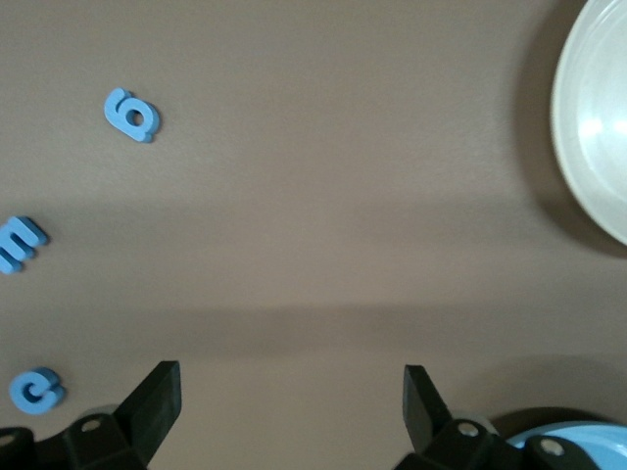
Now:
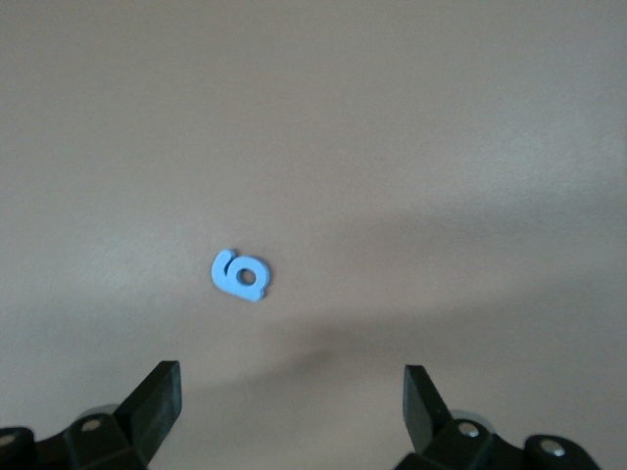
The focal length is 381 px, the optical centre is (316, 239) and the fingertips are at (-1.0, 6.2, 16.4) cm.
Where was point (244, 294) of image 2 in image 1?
[130, 133]
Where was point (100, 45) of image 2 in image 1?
out of view
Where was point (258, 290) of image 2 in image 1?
[143, 132]
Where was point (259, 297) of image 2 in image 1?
[143, 138]
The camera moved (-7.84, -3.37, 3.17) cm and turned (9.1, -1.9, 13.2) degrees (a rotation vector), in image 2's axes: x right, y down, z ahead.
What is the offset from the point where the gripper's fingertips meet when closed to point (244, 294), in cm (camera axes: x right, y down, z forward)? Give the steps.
In image 1: (130, 133)
Lens distortion: small
With the camera's turn undone = (130, 133) rotated by (-9.1, 1.9, -13.2) degrees = (137, 238)
Shift in x = 137 - 244 = -107 px
Pixels from centre = 137 - 316 = -179 px
Depth = (focal length * move right - pixels from centre * move ahead) / shift = (381 * (-7.84) - (-179) * 3.17) / (-107) = (-2987.04 - (-567.43)) / (-107) = -2419.61 / (-107) = 22.6 cm
Right of the camera = (x - centre x) * depth / focal length = (244 - 316) * 22.6 / 381 = -4.3 cm
Down from the camera = (y - centre y) * depth / focal length = (294 - 239) * 22.6 / 381 = 3.3 cm
From the fingertips = (right, down, depth) - fingertips = (-4.3, 3.3, 22.6) - (-1.0, 6.2, 16.4) = (-3.3, -2.9, 6.2) cm
Between the fingers? no
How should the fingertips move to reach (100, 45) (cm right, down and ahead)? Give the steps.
In image 1: out of view, so can't triangulate
Estimated depth ≈ 23.7 cm
Right of the camera ≈ -13.6 cm
Down from the camera ≈ -12.2 cm
From the fingertips = (right, down, depth) - fingertips = (-13.6, -12.2, 23.7) - (-1.0, 6.2, 16.4) = (-12.6, -18.4, 7.3) cm
Between the fingers? no
